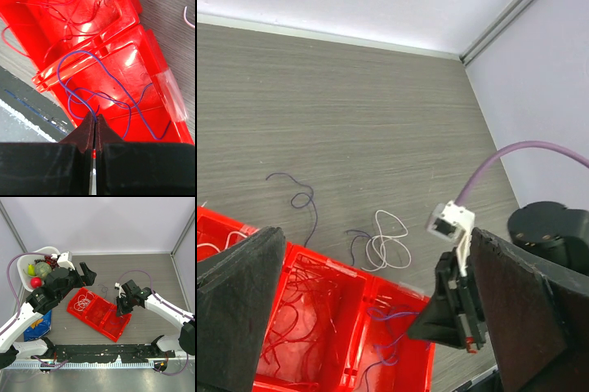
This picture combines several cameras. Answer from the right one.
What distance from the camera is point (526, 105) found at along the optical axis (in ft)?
2.613

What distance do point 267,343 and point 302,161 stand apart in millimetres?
283

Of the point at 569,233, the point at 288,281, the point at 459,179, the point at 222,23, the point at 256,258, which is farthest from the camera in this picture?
the point at 459,179

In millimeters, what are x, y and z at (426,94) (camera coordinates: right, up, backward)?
(78, 240, -760)

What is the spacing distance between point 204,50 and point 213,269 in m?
0.561

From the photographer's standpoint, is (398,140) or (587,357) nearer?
(587,357)

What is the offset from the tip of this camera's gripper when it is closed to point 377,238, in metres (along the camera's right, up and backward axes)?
(-0.020, -0.056, -0.409)

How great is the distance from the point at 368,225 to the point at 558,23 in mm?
614

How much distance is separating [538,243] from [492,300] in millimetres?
169

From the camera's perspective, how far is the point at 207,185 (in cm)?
44.9

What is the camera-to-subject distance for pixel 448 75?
0.833 m

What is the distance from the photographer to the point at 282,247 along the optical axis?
0.486 ft

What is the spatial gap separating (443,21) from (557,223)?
2.149 feet

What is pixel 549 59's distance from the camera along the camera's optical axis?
73.8 cm

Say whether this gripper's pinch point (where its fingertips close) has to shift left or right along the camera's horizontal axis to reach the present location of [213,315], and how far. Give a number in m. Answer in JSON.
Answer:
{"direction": "left", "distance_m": 0.042}

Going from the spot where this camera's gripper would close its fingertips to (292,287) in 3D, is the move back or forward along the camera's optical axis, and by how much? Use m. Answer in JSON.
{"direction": "forward", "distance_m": 0.308}

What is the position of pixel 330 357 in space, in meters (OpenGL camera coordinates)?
(-0.083, -0.215, -0.419)

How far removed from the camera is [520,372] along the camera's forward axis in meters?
0.100

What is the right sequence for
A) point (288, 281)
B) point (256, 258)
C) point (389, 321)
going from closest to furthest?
point (256, 258), point (288, 281), point (389, 321)

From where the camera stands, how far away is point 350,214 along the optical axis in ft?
1.803

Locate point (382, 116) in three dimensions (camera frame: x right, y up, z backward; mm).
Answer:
(-21, 165, -665)

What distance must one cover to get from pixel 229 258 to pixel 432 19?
2.595ft

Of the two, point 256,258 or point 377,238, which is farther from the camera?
point 377,238

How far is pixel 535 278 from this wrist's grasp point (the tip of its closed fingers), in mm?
76

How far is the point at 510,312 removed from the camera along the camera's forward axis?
107 mm

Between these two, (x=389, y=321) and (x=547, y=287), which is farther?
(x=389, y=321)

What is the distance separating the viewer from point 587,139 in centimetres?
69.4
